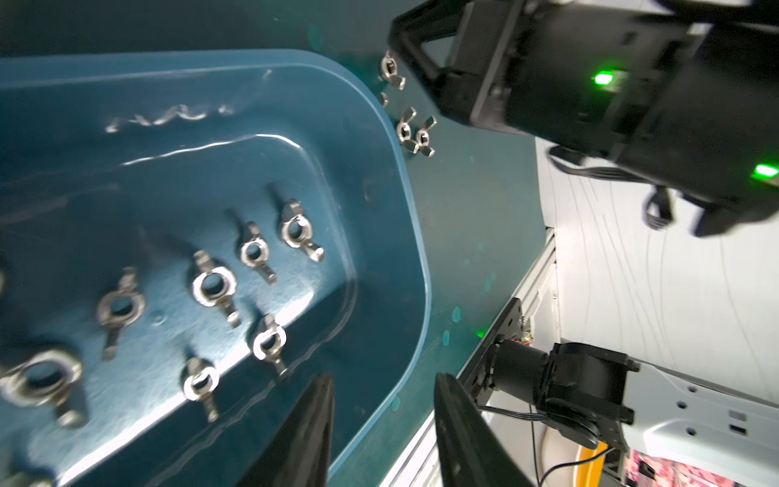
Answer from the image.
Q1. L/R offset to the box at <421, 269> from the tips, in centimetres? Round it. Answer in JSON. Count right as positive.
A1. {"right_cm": 2}

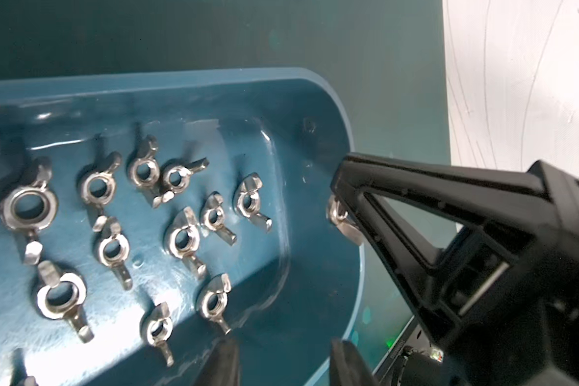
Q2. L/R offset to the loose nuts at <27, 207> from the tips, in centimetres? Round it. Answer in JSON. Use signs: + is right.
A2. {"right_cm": -11}

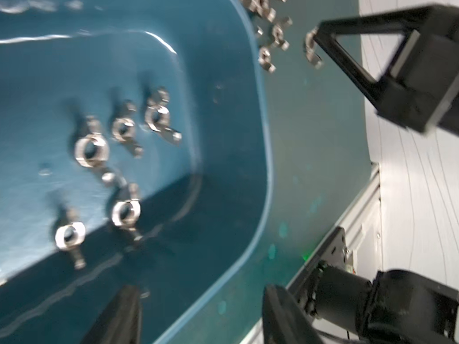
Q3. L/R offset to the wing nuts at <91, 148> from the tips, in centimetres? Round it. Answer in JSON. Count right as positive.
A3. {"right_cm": -7}

